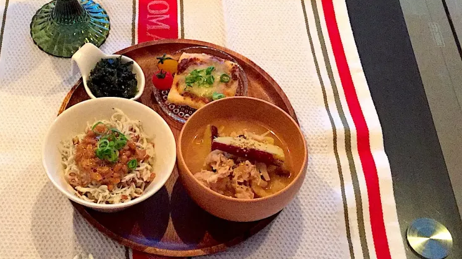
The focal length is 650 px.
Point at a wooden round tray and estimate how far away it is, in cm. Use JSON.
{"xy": [173, 202], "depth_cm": 63.9}
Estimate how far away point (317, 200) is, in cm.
66.6
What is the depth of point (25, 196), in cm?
66.6
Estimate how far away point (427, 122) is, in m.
0.729
